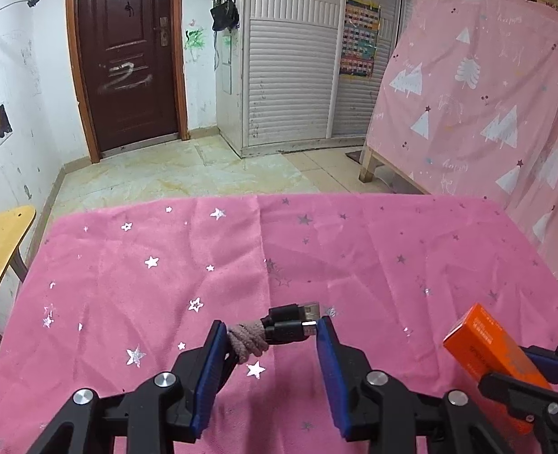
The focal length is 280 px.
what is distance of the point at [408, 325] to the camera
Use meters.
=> 0.169 m
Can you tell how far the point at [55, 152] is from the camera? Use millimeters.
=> 1694 mm
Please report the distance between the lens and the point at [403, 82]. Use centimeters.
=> 133.5 cm
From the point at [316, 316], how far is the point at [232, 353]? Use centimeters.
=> 4.3 cm
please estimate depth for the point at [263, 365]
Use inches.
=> 5.6 in
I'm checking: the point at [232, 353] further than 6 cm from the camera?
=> yes
